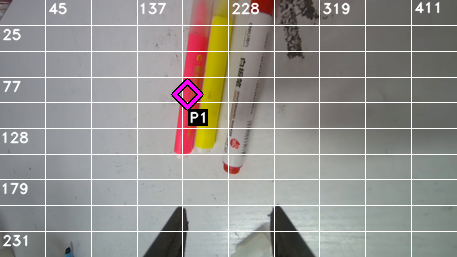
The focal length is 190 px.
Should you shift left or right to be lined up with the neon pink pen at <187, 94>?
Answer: Looks like left.
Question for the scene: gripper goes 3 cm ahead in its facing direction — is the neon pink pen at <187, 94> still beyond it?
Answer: yes
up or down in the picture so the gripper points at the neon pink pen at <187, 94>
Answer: Shift up, then it points at the neon pink pen at <187, 94>.
